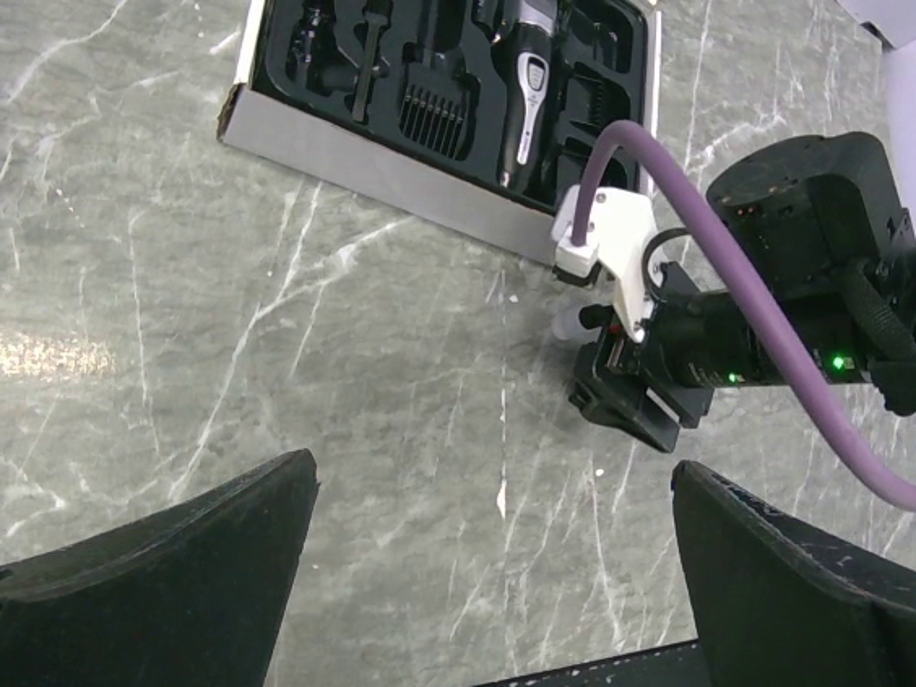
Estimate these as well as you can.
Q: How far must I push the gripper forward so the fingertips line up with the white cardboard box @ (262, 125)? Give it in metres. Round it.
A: Around 0.24 metres forward.
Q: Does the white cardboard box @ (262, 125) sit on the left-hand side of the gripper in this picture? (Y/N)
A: Y.
